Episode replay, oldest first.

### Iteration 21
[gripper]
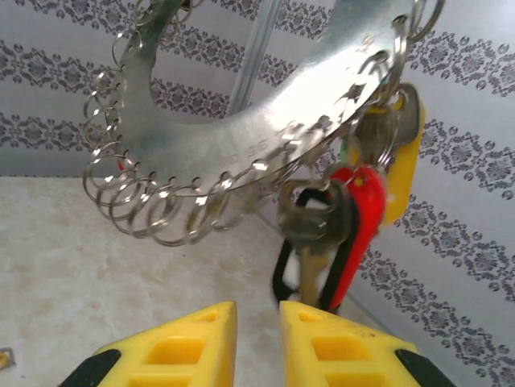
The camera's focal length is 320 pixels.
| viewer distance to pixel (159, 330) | 7.3 cm |
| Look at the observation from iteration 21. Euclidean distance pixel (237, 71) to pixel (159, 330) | 88.5 cm |
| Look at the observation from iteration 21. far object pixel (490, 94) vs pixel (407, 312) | Pixel (407, 312) |

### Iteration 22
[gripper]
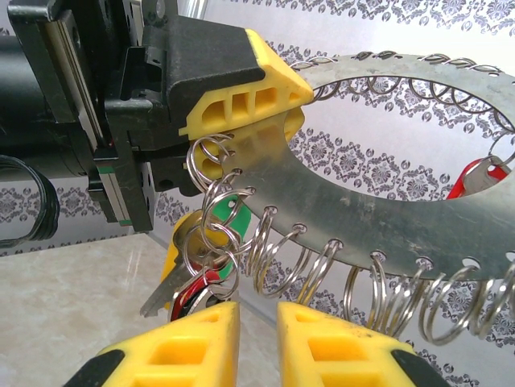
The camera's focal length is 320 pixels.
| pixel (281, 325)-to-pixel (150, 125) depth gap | 3.0 cm |
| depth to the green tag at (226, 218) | 11.3 cm |
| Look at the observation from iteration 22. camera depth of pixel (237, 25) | 67.4 cm |
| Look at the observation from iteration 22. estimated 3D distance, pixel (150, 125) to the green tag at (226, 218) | 4.1 cm |

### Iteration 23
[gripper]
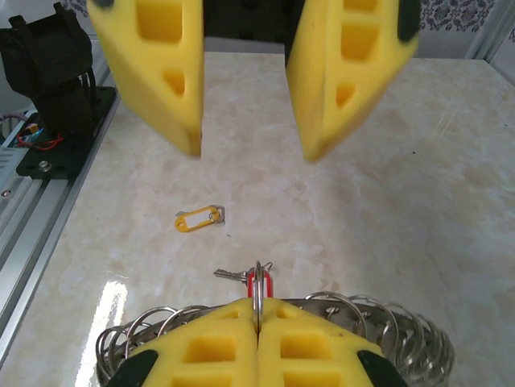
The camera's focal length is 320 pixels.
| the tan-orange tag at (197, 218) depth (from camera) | 34.6 cm |

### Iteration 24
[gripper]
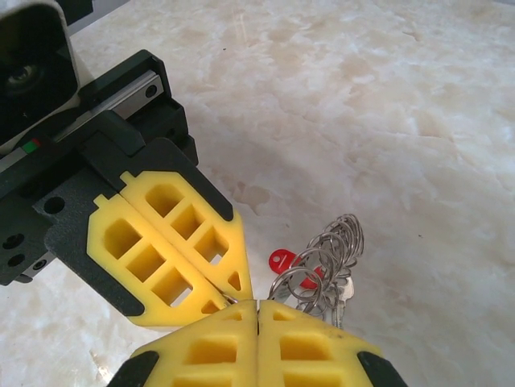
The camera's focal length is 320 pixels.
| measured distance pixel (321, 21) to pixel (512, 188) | 34.0 cm |
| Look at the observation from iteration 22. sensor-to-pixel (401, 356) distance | 6.1 cm |
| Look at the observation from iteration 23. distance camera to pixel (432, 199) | 38.7 cm |
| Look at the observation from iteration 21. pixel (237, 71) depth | 87.3 cm |
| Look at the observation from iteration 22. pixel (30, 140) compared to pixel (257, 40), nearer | Pixel (30, 140) |
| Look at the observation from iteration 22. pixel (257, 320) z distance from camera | 61.3 cm |
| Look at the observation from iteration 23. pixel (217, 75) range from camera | 56.2 cm |
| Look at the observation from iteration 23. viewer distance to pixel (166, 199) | 36.8 cm |
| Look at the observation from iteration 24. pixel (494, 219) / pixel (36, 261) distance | 31.8 cm |
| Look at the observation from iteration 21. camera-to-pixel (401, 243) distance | 60.5 cm |
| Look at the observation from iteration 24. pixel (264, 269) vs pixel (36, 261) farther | Pixel (264, 269) |
